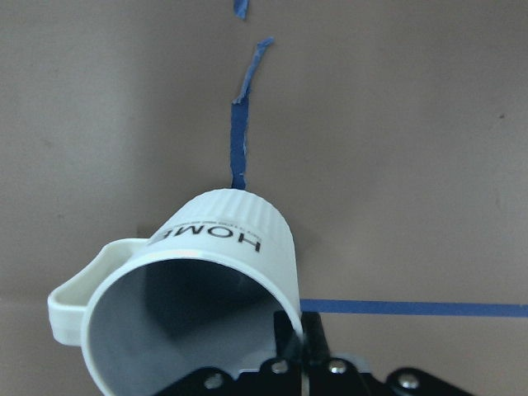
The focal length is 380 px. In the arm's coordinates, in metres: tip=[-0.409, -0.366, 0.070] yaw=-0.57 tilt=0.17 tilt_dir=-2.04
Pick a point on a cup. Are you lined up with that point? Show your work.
Cup: at (175, 303)
Spot straight below the gripper: (284, 257)
Error right in the picture ≈ -0.063 m
Error up in the picture ≈ -0.017 m
Picture right, in the arm's axes = (cos(yaw), sin(yaw)) = (cos(-0.57), sin(-0.57)) = (0.842, -0.540)
Picture up, in the arm's axes = (-sin(yaw), cos(yaw)) = (0.540, 0.842)
Move = error right × picture right + error up × picture up = -0.063 × (0.842, -0.540) + (-0.017) × (0.540, 0.842) = (-0.062, 0.020) m
New position = tip + move = (-0.409, -0.366) + (-0.062, 0.020) = (-0.471, -0.346) m
Length of the move = √((-0.062)² + 0.020²) = 0.065 m
Lined up (within 0.02 m)? 0.065 ≥ 0.02, so no
